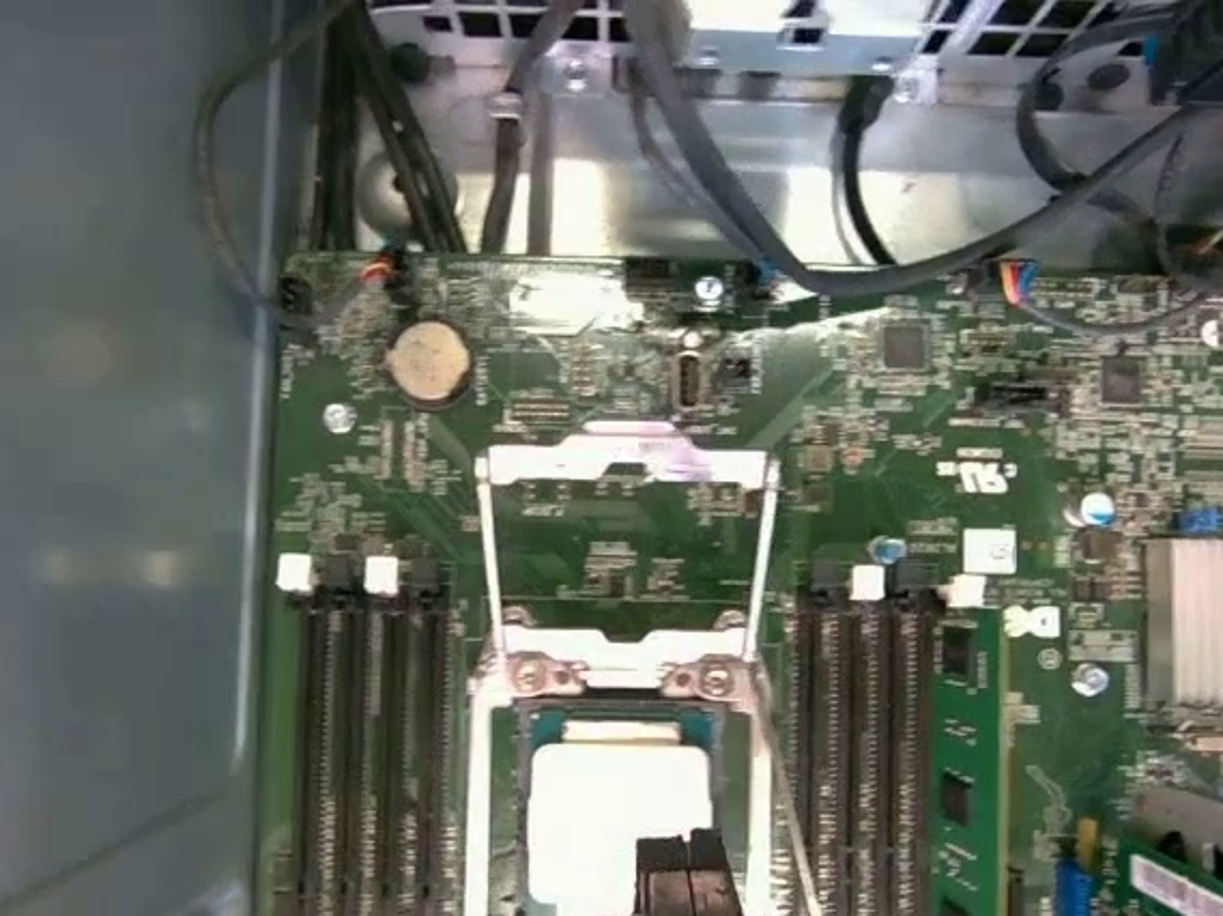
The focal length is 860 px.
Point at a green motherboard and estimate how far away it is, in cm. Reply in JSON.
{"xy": [798, 560], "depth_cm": 21.8}
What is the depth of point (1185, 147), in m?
0.224
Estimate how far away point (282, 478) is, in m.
0.217
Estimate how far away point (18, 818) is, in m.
0.130
